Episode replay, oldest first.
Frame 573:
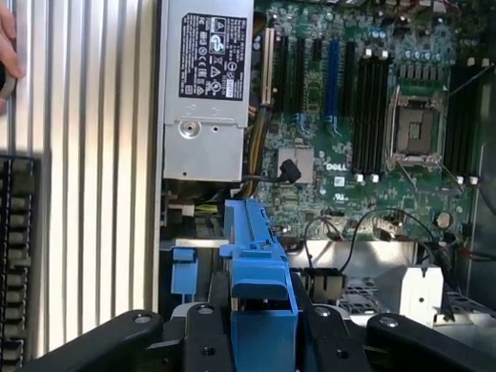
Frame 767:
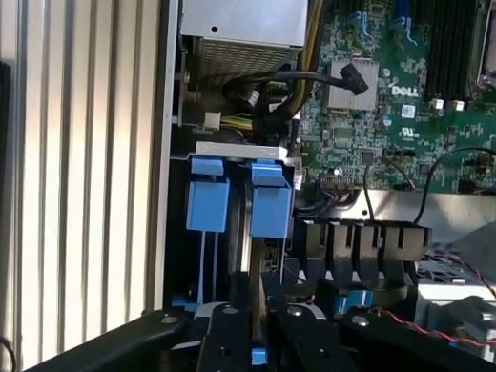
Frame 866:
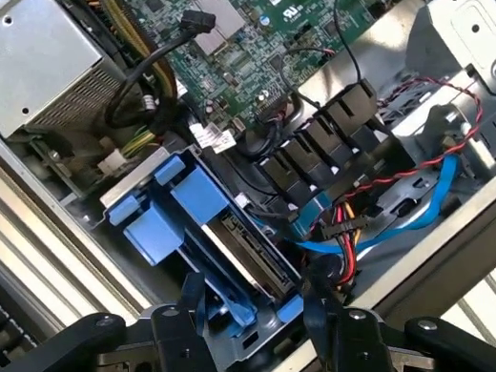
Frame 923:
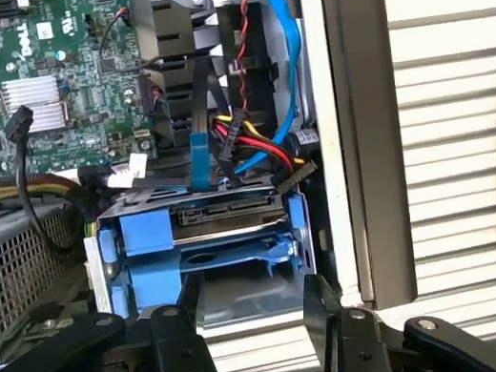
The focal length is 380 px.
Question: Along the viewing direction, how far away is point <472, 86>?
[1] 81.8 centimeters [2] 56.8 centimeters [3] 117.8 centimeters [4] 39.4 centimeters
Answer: 4

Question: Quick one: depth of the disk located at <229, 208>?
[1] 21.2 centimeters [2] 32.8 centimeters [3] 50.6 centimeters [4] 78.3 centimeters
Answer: 1

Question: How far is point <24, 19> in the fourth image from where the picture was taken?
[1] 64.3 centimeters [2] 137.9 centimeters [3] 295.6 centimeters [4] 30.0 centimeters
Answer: 4

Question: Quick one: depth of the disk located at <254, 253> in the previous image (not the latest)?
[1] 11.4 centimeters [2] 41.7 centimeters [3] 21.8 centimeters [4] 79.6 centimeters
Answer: 3

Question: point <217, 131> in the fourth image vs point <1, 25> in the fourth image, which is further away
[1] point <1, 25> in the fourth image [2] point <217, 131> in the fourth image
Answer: 1

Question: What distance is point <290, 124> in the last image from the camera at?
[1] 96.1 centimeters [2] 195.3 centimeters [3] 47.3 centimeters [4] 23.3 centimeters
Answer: 4

